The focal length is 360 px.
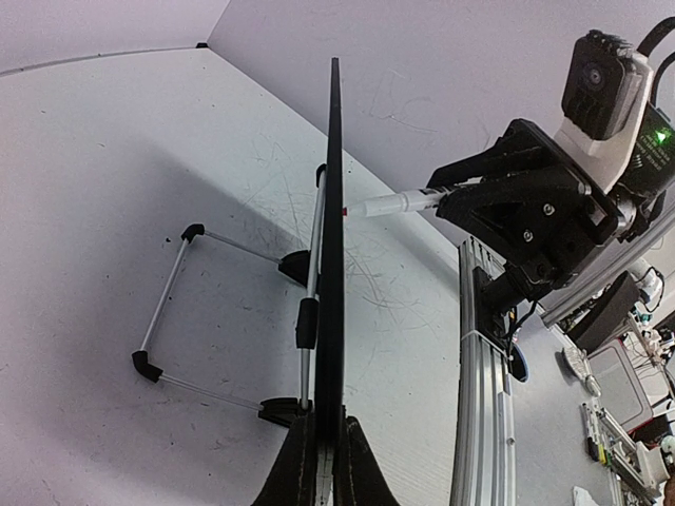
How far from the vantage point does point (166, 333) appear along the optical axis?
25.3 centimetres

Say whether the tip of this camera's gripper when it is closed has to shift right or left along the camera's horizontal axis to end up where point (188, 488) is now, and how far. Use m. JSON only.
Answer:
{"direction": "left", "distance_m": 0.092}

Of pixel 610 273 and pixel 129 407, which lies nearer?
pixel 129 407

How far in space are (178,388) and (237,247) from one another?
166 millimetres

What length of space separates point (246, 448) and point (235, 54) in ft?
2.557

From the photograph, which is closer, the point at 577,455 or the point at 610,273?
the point at 577,455

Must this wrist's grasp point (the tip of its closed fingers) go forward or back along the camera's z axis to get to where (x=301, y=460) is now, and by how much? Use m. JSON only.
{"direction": "back", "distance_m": 0.024}

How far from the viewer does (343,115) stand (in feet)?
2.324

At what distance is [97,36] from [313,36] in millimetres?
423

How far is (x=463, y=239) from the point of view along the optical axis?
2.433 ft

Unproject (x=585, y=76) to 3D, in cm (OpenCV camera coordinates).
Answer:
(13.1, -8.7, 13.6)

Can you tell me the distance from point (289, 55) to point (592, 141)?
2.230 feet

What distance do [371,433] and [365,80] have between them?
62.5cm

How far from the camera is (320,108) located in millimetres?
716

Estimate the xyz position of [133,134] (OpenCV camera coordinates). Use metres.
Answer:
(-0.233, -0.134, 0.373)

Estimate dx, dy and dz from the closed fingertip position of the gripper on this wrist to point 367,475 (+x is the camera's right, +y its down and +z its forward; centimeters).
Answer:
(0.8, -0.4, -3.0)

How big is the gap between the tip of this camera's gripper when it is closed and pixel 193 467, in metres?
0.168

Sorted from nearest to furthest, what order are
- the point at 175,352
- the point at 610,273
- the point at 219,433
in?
1. the point at 219,433
2. the point at 175,352
3. the point at 610,273

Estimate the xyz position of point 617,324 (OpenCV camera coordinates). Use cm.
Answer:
(124.3, 33.5, 117.4)

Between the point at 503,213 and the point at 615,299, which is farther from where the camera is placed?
the point at 615,299

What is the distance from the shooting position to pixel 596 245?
164mm

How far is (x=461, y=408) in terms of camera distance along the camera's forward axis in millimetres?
396

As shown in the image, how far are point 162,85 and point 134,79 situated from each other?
49 mm

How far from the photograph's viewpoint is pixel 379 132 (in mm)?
701

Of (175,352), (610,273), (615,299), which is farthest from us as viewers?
(615,299)

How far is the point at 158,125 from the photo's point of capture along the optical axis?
41.1cm

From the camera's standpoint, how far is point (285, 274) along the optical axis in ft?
1.236
